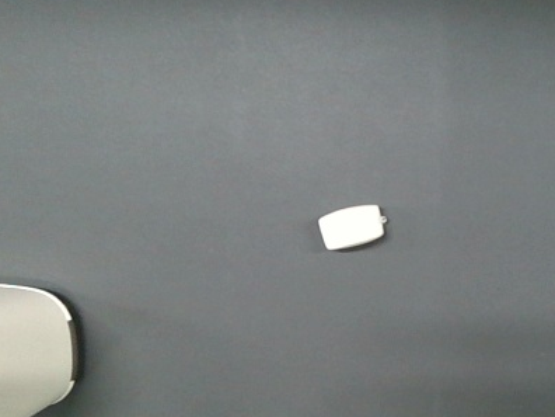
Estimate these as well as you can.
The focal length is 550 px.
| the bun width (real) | 1.6 inches |
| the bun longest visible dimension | 2.6 inches |
